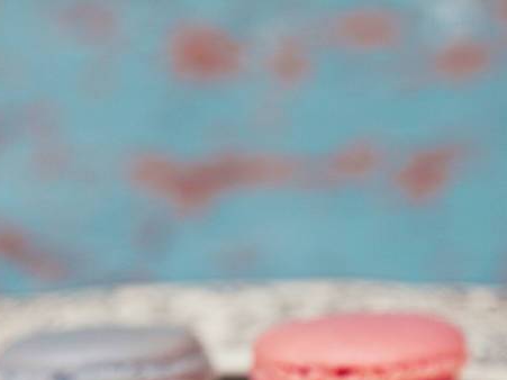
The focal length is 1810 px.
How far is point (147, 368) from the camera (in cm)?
37.3
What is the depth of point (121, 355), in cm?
37.3
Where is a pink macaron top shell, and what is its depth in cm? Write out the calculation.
Location: (359, 351)
Edge pixels: (255, 355), (464, 344)
Span in the image = √((464 - 255)² + (355 - 344)²) = 209 px
Physical span ≈ 4.1 cm
Depth = focal length × physical span / span in the image = 1810 × 4.1 / 209 = 35.5 cm
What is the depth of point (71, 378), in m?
0.373
